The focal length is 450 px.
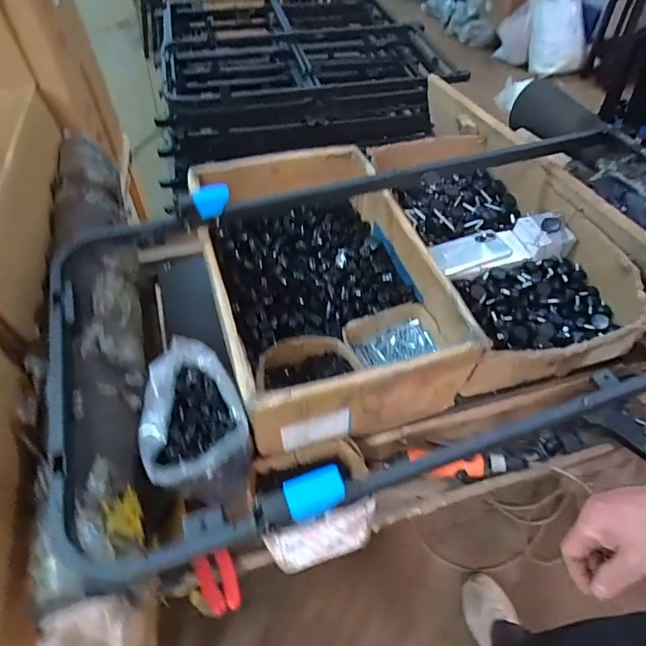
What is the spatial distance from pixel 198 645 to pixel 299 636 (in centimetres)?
23.3

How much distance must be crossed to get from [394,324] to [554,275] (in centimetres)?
33.6

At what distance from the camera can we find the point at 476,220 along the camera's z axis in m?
0.979

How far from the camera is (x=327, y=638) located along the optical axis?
1.080 m

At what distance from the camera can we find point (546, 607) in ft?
3.685

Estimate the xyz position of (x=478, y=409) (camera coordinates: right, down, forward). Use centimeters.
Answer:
(26.7, 14.8, 77.5)

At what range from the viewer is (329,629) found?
1.085m

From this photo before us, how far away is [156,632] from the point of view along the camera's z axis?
992 millimetres

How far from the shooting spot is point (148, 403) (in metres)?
0.591

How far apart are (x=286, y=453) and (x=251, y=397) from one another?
0.520ft

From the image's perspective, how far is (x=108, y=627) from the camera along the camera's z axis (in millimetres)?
438

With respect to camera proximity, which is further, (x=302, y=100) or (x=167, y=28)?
(x=167, y=28)

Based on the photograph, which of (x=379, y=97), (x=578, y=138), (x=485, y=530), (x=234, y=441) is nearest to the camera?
(x=234, y=441)

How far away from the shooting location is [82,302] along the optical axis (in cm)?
63.0

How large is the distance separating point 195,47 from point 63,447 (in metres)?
2.122

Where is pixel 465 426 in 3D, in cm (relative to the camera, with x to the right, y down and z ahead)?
(24.9, 18.1, 78.7)

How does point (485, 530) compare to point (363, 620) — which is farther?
point (485, 530)

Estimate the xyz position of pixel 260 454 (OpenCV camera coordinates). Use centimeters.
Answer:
(-9.3, 19.4, 66.8)

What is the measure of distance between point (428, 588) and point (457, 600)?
82 mm

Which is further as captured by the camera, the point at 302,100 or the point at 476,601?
the point at 302,100

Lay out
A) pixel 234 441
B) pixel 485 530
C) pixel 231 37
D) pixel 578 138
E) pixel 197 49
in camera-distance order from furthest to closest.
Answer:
1. pixel 231 37
2. pixel 197 49
3. pixel 485 530
4. pixel 578 138
5. pixel 234 441

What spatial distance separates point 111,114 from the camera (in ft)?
3.877

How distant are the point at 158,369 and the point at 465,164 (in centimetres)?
64.6
